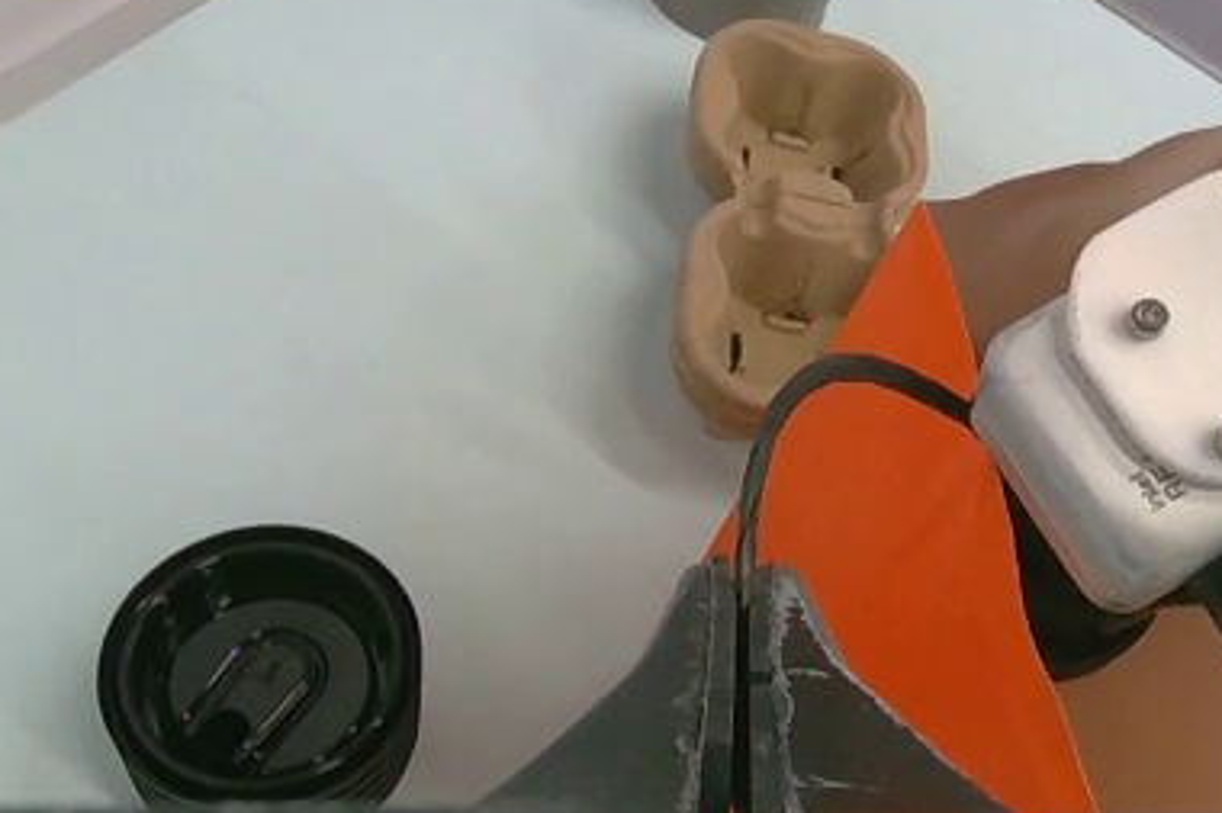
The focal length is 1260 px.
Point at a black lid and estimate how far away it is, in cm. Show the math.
Pixel: (265, 663)
Edges: (101, 665), (419, 665)
Size in pixels = 419 − 101 = 318 px
Physical size ≈ 8.9 cm
Depth = focal length × physical size / size in pixels = 1260 × 8.9 / 318 = 35.3 cm
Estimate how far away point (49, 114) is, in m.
0.520
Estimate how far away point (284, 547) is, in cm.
38.9
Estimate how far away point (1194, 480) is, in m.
0.163
